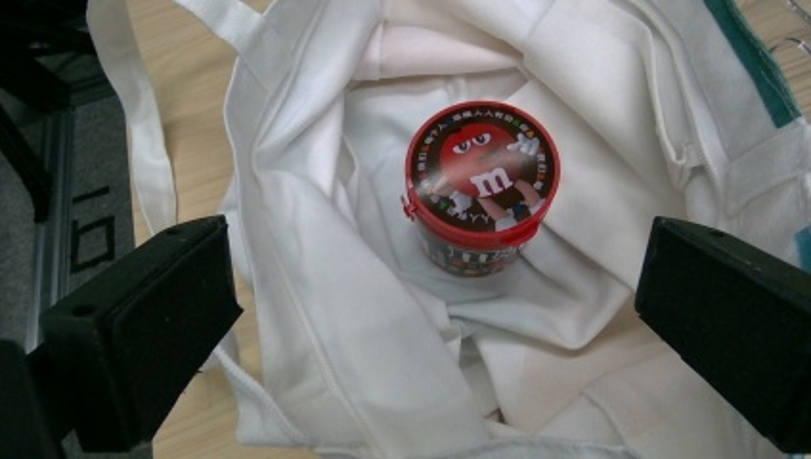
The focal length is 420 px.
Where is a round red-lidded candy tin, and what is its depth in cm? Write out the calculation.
Position in the image: (482, 163)
Edge pixels: (408, 152), (541, 219)
Span in pixels = √((541 - 408)² + (219 - 152)²) = 149 px
Physical span ≈ 6.2 cm
Depth = focal length × physical span / span in pixels = 420 × 6.2 / 149 = 17.5 cm
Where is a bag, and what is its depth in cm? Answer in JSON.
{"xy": [429, 364], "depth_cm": 16.5}
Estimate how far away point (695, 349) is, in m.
0.079
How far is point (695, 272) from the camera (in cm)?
7.7
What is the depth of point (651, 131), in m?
0.216
